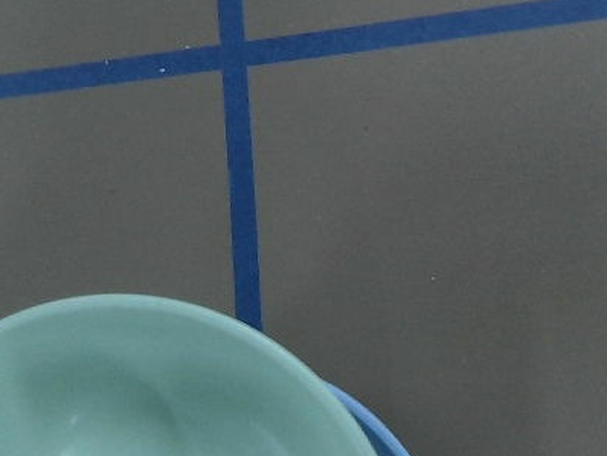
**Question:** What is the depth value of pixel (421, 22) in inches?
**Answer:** 10.3 inches

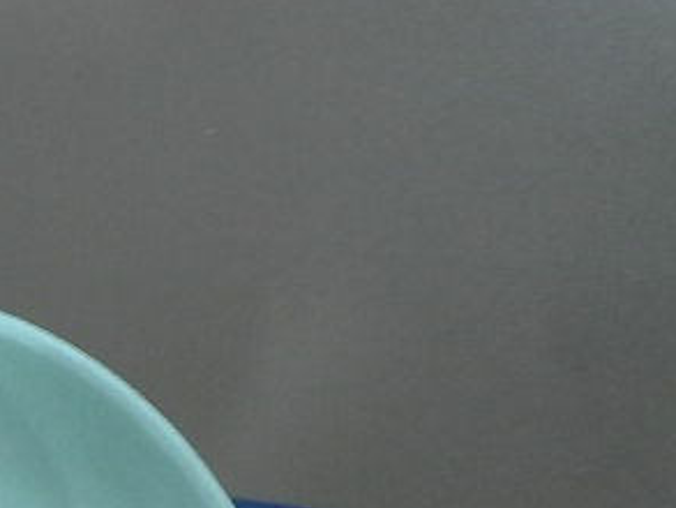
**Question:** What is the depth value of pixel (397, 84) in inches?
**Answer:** 12.4 inches

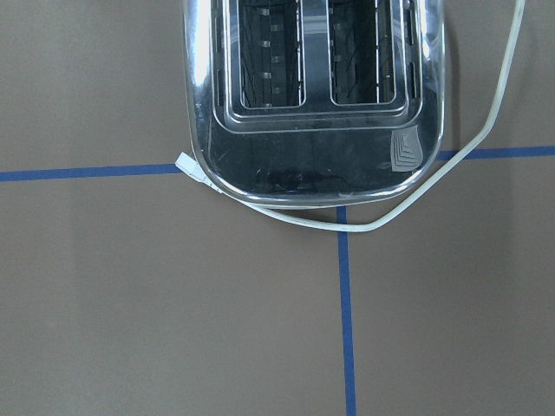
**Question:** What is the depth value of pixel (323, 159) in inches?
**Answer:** 9.3 inches

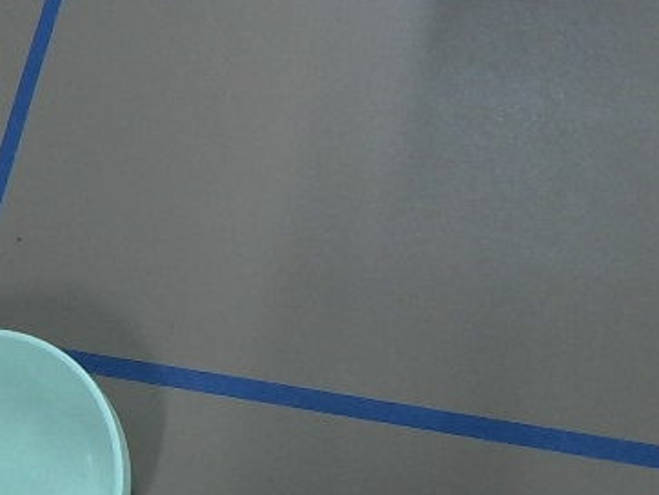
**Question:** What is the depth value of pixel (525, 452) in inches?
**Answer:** 15.1 inches

